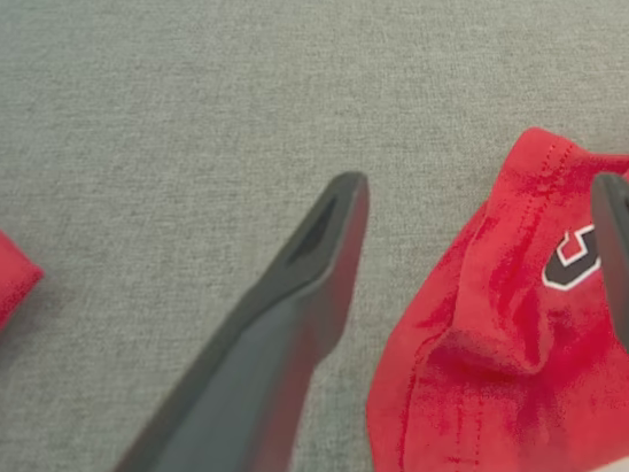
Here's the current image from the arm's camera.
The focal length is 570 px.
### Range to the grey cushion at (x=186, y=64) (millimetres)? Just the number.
245

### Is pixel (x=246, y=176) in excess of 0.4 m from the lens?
No

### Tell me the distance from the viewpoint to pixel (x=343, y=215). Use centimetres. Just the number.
9.6

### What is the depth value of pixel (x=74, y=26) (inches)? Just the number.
10.8

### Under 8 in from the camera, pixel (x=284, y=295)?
Yes

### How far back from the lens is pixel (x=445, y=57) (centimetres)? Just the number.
22.9

